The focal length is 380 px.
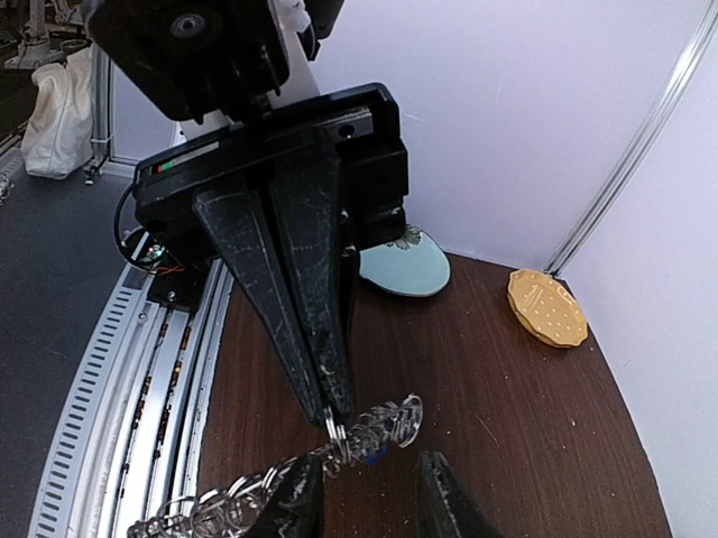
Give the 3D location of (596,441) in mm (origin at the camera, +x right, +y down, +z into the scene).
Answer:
(372, 281, 488)

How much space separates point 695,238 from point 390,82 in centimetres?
60.5

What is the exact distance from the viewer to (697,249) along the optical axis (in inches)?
19.51

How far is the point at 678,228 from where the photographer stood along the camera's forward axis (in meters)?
0.541

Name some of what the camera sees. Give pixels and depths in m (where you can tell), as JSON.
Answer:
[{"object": "pale blue plate", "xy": [404, 269], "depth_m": 0.627}, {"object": "keyring", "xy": [376, 429]}]

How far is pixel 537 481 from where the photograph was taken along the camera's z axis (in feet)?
1.352

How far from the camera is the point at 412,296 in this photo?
1.960 ft

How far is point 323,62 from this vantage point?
53.9cm

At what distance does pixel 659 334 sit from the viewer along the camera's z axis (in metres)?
0.546

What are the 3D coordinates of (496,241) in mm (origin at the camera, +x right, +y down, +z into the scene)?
(292, -53, 807)

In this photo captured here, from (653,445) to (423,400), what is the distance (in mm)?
460

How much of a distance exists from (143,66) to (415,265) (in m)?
0.596

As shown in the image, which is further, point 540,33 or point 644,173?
point 644,173

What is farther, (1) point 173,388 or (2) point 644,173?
(2) point 644,173

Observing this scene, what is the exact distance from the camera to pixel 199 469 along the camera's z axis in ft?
1.029

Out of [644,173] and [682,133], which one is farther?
[644,173]

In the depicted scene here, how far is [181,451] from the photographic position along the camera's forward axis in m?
0.319

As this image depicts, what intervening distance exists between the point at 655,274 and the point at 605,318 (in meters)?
0.150
